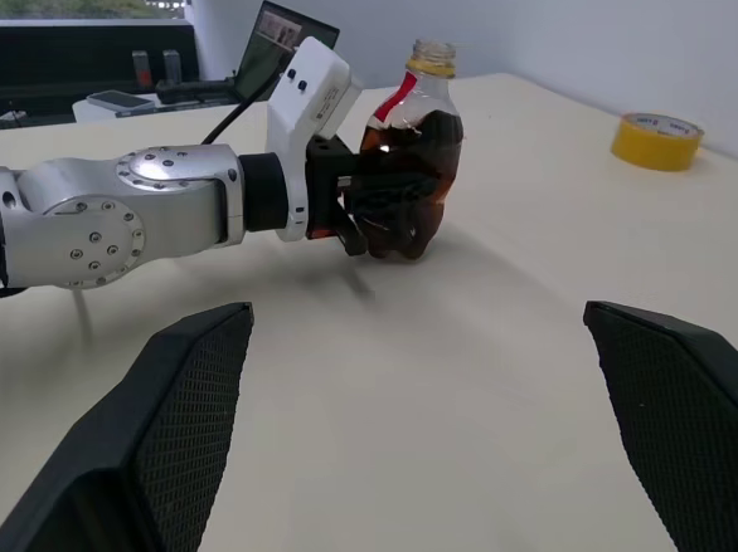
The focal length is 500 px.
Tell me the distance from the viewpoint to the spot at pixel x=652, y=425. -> About 80 mm.
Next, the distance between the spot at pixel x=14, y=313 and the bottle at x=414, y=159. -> About 272 mm.
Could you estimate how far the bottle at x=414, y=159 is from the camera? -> About 327 mm.
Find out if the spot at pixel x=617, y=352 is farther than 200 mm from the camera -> Nope.
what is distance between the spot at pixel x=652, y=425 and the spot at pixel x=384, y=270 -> About 289 mm.
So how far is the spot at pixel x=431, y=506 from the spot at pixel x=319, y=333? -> About 124 mm.
